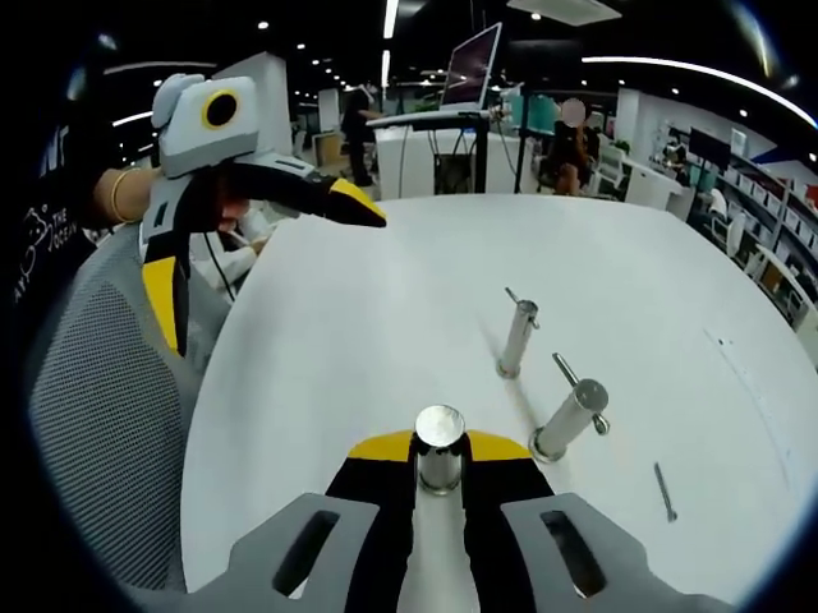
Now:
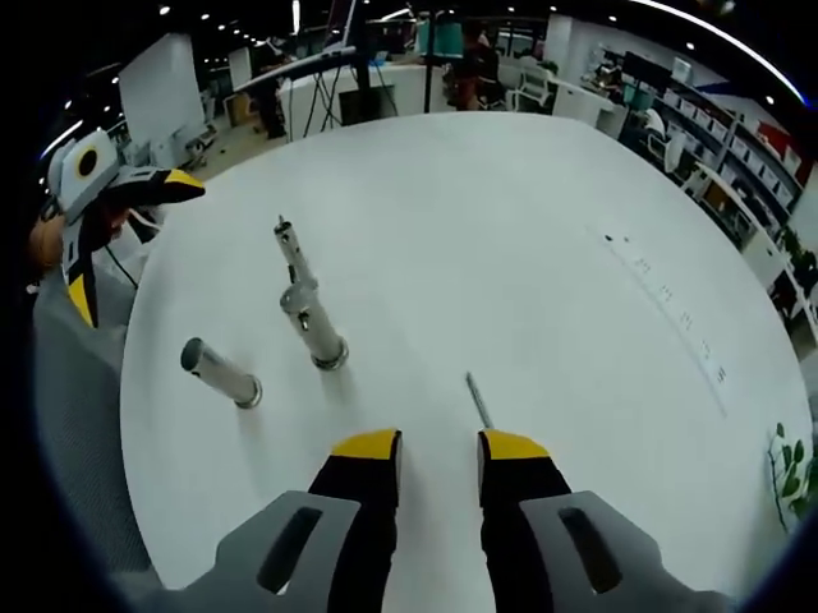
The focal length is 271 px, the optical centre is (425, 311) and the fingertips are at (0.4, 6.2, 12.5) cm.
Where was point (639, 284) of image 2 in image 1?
[743, 387]
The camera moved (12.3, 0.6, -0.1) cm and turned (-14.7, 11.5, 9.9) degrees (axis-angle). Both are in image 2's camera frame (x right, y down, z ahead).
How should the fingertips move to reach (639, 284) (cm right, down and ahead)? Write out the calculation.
Same point in image 1: (743, 387)
Lens distortion: too large to triangulate
Depth ≈ 22.2 cm
Right of the camera ≈ 22.9 cm
Down from the camera ≈ -3.0 cm
From the fingertips = (right, down, depth) - fingertips = (22.9, -3.0, 22.2) - (0.4, 6.2, 12.5) = (22.5, -9.2, 9.7) cm
Would closing now pinch that exact spot? no
